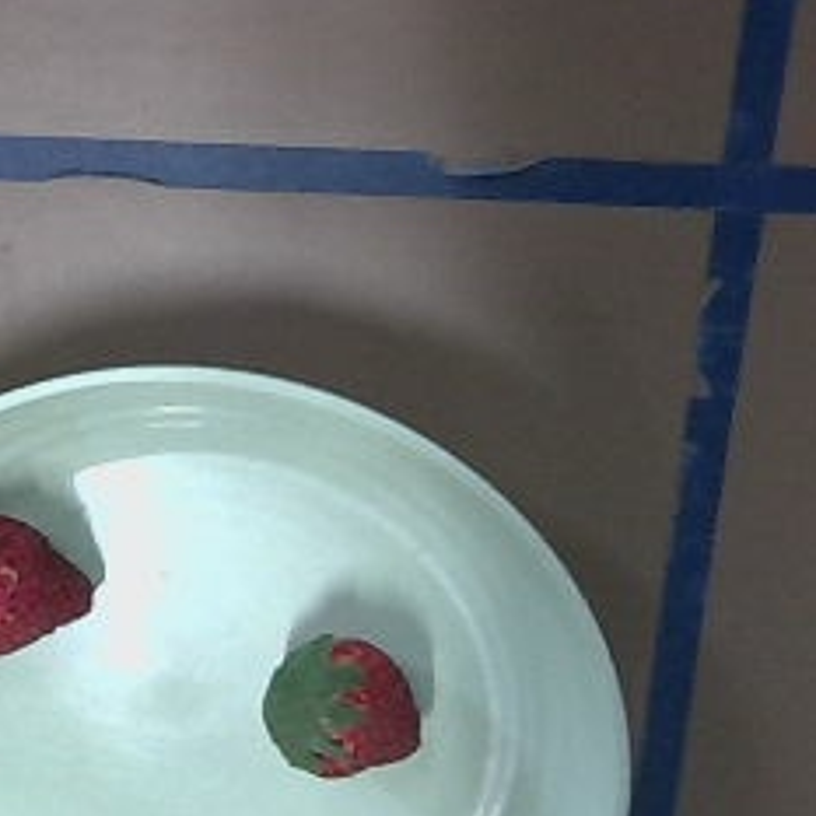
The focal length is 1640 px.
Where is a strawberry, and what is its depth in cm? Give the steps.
Location: (341, 712)
Endpoints: (267, 729), (403, 683)
Size in the image = sqrt((403 - 267)^2 + (729 - 683)^2) = 144 px
Real size ≈ 3.1 cm
Depth = focal length * real size / size in the image = 1640 * 3.1 / 144 = 35.3 cm
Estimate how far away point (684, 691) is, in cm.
37.6
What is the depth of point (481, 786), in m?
0.380
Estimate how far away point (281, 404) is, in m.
0.338
